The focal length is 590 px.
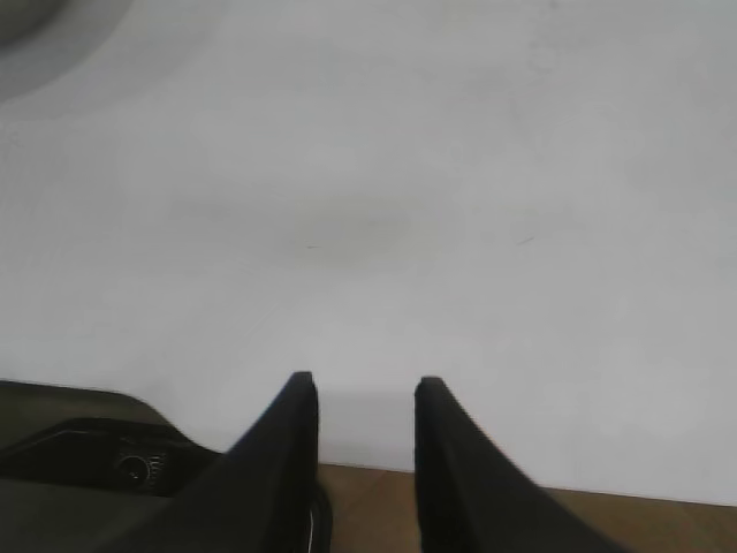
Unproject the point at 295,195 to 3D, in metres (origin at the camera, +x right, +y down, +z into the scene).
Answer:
(-0.042, -0.037, 0.320)

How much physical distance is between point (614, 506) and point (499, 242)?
14.0 cm

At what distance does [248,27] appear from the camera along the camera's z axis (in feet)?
1.128

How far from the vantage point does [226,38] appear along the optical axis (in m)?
0.342

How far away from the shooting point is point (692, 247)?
1.038ft

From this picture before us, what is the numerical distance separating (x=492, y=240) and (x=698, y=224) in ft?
0.365

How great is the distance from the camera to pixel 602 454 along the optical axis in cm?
29.1

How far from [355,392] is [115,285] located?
0.135 m

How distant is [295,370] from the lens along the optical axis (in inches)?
11.75

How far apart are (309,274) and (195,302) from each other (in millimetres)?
60

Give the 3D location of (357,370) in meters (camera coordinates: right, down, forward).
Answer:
(-0.007, 0.054, 0.299)

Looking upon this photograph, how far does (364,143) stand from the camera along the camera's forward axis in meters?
0.328

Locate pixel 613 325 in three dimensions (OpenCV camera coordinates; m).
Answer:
(0.124, 0.032, 0.305)

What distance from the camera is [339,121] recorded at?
33.2cm

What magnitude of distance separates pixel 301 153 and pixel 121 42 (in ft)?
0.408

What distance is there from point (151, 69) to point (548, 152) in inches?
8.98

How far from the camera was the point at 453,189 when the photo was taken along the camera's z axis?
323 millimetres

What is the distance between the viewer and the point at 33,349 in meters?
0.299
